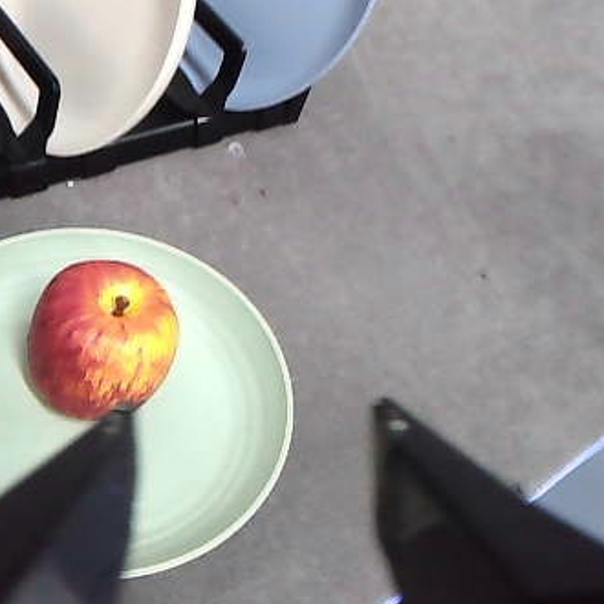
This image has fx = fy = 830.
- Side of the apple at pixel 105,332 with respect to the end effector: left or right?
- Easy: left.
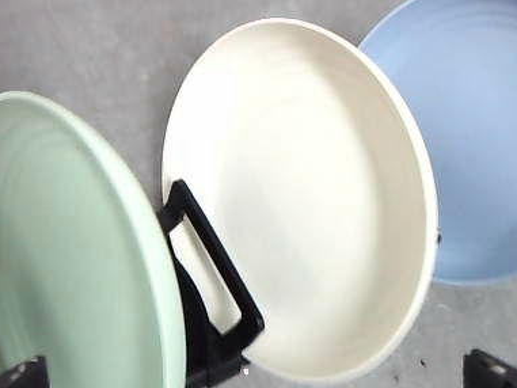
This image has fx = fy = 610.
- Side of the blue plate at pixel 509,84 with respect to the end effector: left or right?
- Easy: right.
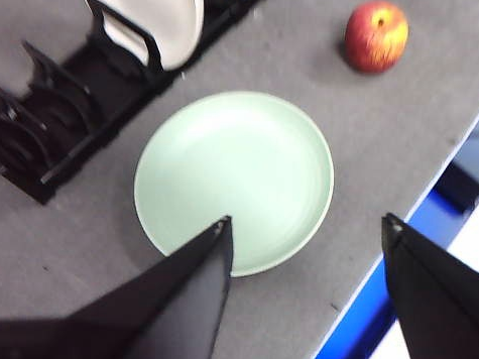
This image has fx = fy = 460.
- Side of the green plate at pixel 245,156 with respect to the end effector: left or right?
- Easy: left.
